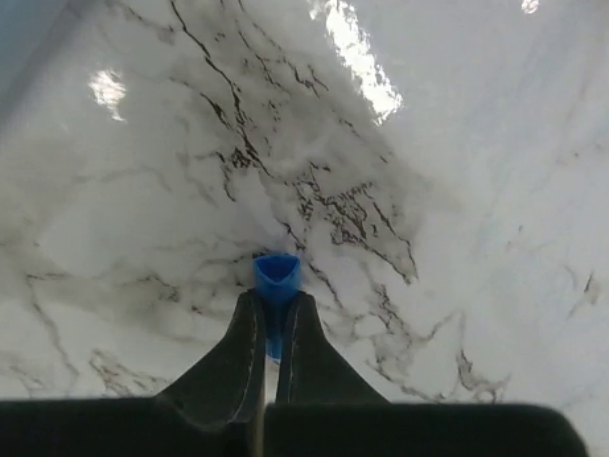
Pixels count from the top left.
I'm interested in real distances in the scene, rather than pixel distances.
**Can you estimate how far the point at [147, 312] is from the point at [215, 155]?**
0.053 meters.

**How far off is the point at [455, 307] from whoever took this picture?**
0.171 meters.

**what's the gap in depth from the point at [215, 155] to the point at [147, 312]**
0.020 meters.

**How far does the camera sit from the point at [352, 205]?**
0.145 meters.

**Report the depth value at the point at [179, 288].**
0.149 meters.

**For the log: distance between the point at [455, 307] and the point at [179, 288]?**
0.089 meters.

**Tell me whether the point at [103, 210] is closer to the camera than the point at [181, 328].**
Yes.

